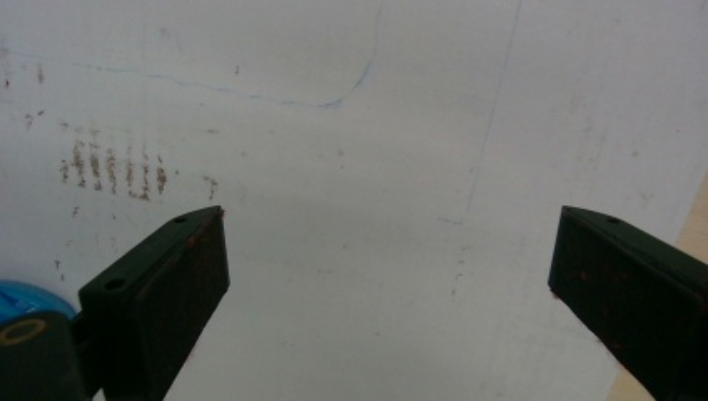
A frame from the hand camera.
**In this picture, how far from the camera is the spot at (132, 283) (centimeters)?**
about 6 cm

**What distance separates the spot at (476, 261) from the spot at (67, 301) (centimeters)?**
about 29 cm

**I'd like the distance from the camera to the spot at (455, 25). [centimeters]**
about 20 cm

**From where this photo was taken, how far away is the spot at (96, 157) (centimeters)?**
about 23 cm

